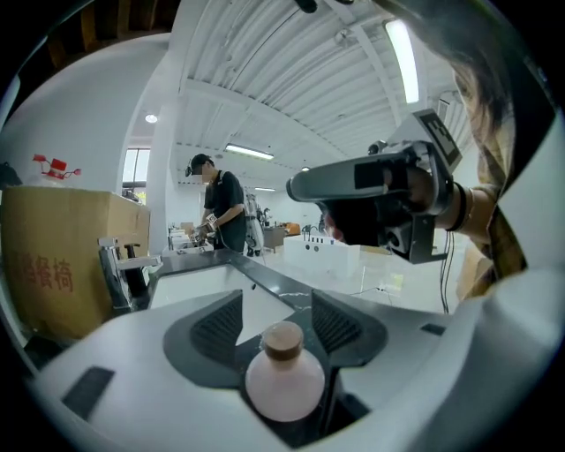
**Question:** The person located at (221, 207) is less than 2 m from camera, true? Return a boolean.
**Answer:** True

